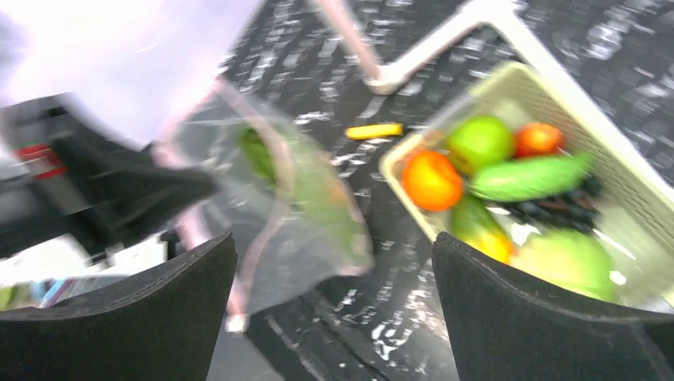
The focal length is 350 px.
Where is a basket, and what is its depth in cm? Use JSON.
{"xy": [511, 95], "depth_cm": 45.8}
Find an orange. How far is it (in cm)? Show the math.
Position in the image: (431, 178)
Edges: (413, 156), (448, 207)
Size in the image = √((448 - 413)² + (207 - 156)²) = 62 px
Physical size ≈ 8.0 cm
Distance = focal length · physical size / size in the image = 350 · 8.0 / 62 = 45.2 cm
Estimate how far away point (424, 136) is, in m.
0.439
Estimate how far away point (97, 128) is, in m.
0.234
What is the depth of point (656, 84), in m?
0.416
